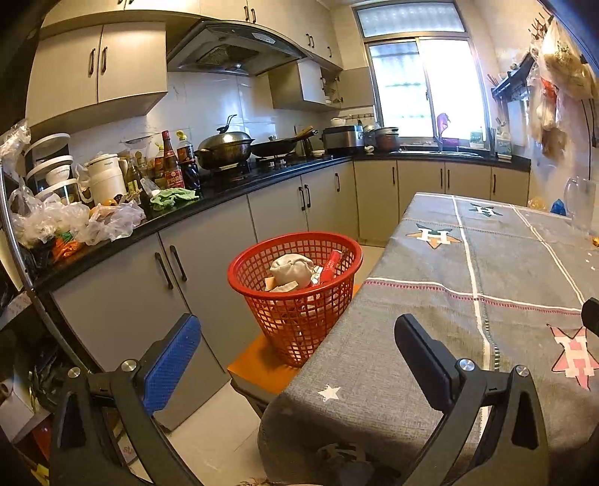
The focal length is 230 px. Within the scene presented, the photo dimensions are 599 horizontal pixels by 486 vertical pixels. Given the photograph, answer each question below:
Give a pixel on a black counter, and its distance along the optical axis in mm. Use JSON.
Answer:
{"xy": [225, 194], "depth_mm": 778}

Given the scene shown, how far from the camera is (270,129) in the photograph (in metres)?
1.66

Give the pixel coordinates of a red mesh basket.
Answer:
(296,295)

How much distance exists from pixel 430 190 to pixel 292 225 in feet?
3.51

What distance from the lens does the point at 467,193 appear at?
1.26m

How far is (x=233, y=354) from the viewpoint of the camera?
900 millimetres

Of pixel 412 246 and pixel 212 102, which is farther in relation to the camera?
pixel 212 102

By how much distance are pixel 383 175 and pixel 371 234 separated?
0.52 m

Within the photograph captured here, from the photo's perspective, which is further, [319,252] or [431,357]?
[319,252]

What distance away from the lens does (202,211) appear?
2.348ft

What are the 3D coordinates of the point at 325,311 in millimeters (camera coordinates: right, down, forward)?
(37, 84, 296)

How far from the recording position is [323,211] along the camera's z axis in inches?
54.92

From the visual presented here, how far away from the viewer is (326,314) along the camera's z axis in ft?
0.99

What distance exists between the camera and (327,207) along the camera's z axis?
1.43 m

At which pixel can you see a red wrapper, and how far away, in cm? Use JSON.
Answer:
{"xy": [331, 264], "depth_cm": 34.3}

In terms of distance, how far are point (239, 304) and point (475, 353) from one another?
877 mm

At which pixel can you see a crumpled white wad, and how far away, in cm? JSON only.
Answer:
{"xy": [292, 270], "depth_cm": 35.6}

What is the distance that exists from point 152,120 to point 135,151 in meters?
0.20

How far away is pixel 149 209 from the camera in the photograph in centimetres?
69.6

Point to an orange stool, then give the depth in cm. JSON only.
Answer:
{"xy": [258, 368], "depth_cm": 36.7}

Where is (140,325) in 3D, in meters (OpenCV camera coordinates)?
(-0.482, 0.236, 0.557)

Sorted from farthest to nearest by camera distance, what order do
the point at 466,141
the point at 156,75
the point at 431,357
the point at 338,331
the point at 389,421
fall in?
the point at 466,141
the point at 156,75
the point at 338,331
the point at 389,421
the point at 431,357
